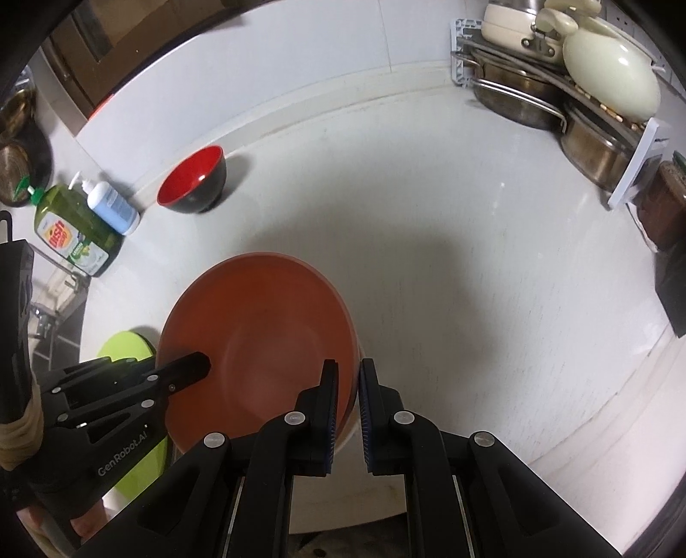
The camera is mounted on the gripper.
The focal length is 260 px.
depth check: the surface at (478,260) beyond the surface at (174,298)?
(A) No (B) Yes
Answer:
(A)
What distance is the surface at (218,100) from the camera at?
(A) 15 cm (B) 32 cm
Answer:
(B)
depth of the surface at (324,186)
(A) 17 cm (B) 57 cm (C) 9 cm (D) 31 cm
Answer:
(D)
